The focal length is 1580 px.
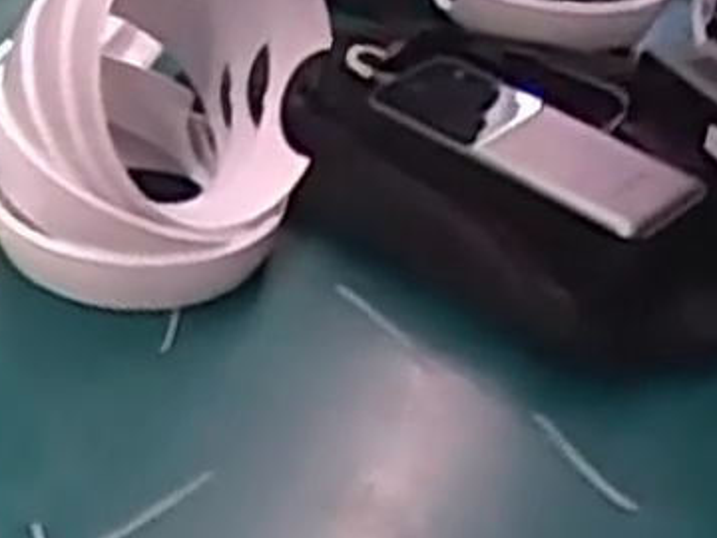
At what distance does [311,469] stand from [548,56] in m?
0.295

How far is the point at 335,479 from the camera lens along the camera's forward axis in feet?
1.742

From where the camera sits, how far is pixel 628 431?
57.6 cm

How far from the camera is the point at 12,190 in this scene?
22.60 inches

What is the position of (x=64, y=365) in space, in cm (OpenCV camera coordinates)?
(-10.4, 3.4, 55.4)

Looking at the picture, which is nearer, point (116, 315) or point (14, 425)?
point (14, 425)

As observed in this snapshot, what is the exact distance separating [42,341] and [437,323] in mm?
153

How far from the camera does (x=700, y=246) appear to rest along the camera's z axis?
2.031 ft

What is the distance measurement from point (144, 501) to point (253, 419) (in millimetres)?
63

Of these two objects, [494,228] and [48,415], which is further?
[494,228]

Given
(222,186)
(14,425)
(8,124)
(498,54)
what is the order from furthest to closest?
(498,54)
(222,186)
(8,124)
(14,425)

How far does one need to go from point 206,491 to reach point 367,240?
0.151 metres

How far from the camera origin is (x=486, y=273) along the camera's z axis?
0.612 meters

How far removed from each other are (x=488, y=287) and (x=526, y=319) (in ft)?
0.061

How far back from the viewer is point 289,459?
1.758 feet

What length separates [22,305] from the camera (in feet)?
1.918

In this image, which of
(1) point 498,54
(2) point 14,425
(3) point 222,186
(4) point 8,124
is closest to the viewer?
(2) point 14,425

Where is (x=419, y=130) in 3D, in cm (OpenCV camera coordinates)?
(2.3, -5.4, 63.0)

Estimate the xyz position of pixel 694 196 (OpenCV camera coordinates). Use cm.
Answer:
(12.2, -2.7, 61.2)

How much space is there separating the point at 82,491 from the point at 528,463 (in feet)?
0.508

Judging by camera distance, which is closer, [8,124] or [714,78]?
[8,124]

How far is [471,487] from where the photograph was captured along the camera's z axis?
53.7cm

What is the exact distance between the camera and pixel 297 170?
0.618 meters
